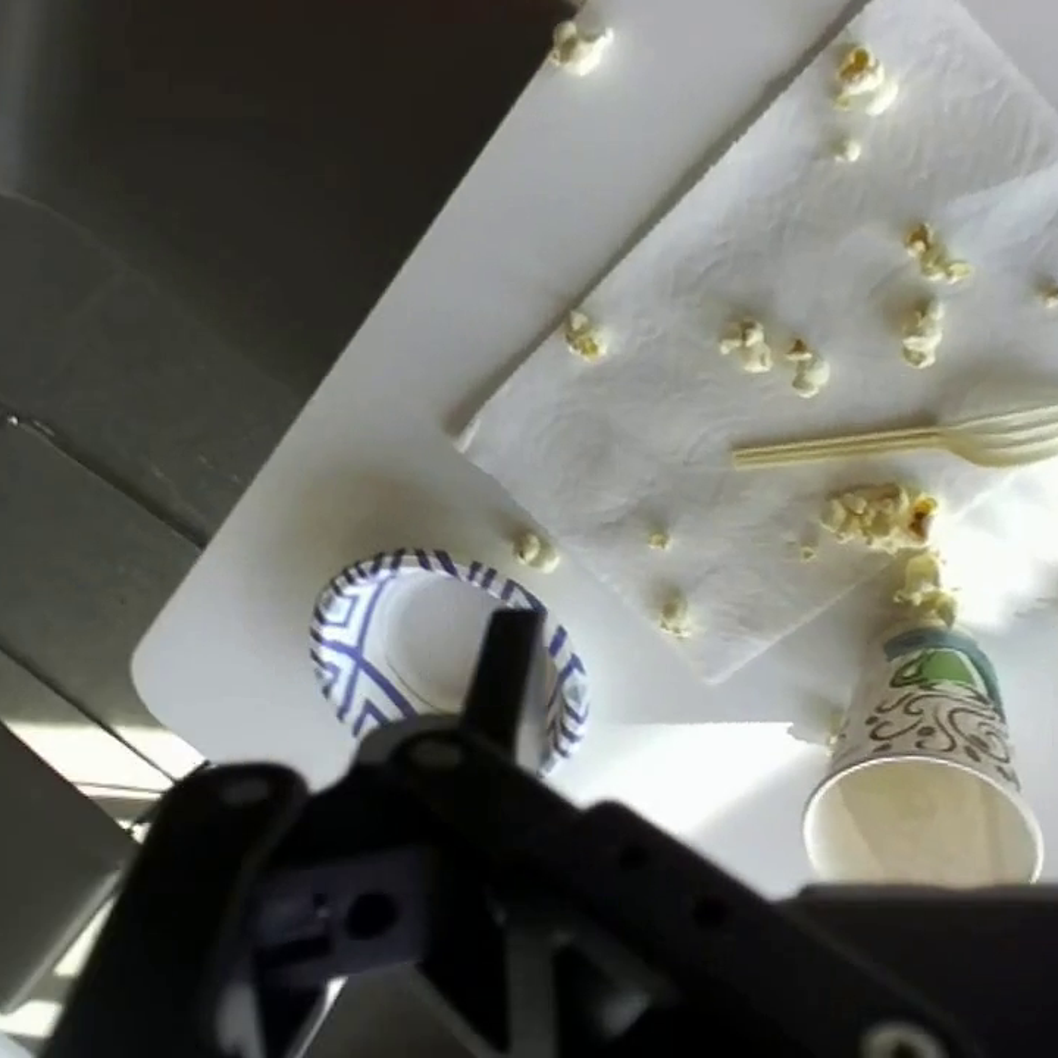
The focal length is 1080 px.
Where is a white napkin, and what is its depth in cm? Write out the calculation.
Location: (601, 438)
Edges: (680, 202), (1055, 565)
Size in pixels = sqrt((1055 - 680)**2 + (565 - 202)**2) = 522 px
Real size ~ 22.0 cm
Distance from the camera = focal length * real size / size in pixels = 1080 * 22.0 / 522 = 45.5 cm
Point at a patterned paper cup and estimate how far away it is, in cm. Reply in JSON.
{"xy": [916, 817], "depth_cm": 39.1}
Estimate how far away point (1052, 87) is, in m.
0.378
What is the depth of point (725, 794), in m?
0.576
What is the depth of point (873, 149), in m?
0.402
